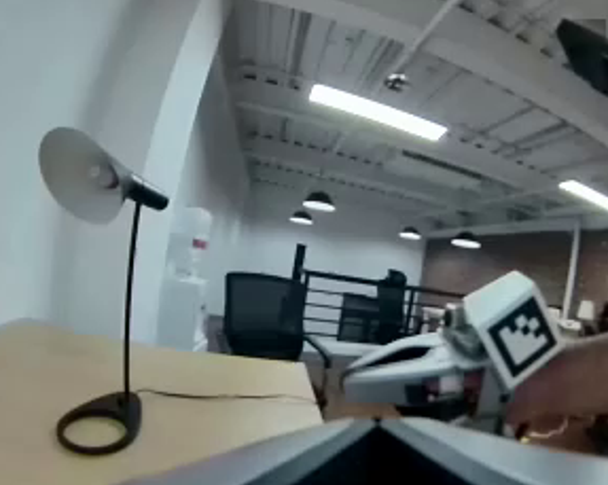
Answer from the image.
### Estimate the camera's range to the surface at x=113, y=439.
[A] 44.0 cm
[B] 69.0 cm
A

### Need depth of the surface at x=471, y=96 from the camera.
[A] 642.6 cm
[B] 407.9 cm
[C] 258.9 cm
C

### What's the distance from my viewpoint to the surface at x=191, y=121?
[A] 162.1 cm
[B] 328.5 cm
A

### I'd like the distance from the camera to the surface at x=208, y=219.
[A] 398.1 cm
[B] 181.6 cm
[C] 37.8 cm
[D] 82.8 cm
B

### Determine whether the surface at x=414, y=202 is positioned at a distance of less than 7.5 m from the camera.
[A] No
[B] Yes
B

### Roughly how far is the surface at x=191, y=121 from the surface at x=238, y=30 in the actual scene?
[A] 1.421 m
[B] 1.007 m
A

